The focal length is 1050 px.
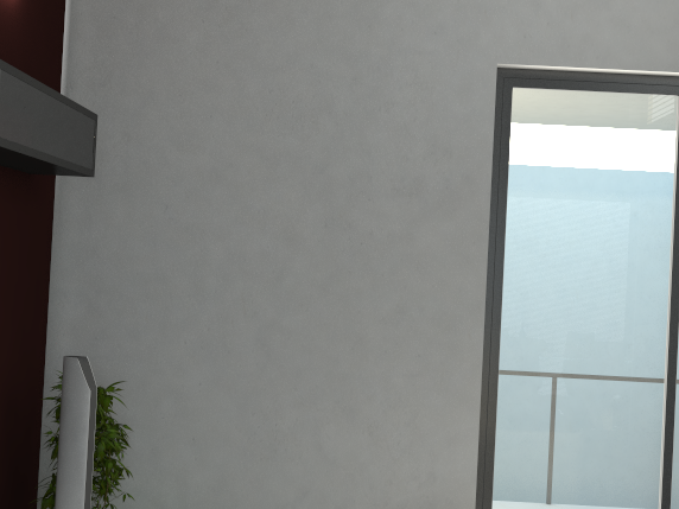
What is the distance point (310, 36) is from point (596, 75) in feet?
4.96

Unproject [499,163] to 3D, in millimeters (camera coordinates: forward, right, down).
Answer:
(5510, 837, -479)

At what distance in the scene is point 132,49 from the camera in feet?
17.9

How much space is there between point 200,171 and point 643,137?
232 centimetres

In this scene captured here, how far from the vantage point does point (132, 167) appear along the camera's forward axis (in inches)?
214

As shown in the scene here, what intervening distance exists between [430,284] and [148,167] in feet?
5.16

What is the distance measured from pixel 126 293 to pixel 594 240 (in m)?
2.45

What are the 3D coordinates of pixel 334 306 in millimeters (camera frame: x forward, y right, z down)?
(5419, -27, 268)

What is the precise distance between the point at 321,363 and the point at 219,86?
153cm

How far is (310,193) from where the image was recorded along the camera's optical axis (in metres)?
5.43

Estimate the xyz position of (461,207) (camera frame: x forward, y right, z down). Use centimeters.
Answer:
(541, 63, -24)

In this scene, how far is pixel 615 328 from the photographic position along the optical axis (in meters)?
5.49

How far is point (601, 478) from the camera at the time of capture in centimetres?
549

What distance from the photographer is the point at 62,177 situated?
5456 millimetres

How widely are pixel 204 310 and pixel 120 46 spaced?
1.43m

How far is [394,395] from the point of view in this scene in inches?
213

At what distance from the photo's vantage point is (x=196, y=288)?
544 centimetres

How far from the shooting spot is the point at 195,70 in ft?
17.9
